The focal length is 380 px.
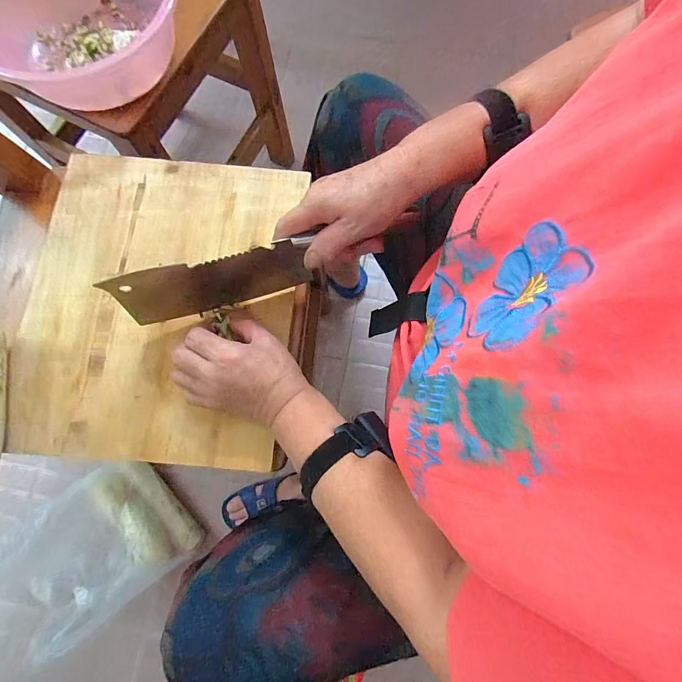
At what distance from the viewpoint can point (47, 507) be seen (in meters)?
0.628

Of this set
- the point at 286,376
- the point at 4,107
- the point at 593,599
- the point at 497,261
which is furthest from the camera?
the point at 4,107

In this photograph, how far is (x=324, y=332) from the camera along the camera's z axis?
859 millimetres

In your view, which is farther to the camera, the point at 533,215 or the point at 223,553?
the point at 223,553

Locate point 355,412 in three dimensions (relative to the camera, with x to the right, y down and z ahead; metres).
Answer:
(0.030, 0.150, 0.784)

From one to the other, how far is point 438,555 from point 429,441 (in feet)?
0.271

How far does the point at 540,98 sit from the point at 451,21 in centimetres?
122.0

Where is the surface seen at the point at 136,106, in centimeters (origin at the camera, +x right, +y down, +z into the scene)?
(-27.0, -30.9, 50.8)

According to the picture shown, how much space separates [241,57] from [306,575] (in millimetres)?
809

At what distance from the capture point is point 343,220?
31.9cm

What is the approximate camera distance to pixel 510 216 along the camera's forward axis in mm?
223

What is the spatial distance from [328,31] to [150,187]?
3.191ft

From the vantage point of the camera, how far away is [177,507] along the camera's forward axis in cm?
76.0

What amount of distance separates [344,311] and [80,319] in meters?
0.540

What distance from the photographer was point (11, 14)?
0.526 metres

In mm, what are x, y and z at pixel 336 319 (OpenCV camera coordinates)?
(-10, -47, 868)

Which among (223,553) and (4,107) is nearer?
(223,553)

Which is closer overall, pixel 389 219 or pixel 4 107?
pixel 389 219

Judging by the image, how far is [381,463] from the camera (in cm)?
30.0

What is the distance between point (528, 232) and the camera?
0.210 m

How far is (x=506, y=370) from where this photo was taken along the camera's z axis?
17.5 centimetres

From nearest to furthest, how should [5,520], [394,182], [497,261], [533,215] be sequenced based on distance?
[533,215], [497,261], [394,182], [5,520]

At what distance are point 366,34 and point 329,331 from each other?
94.0cm
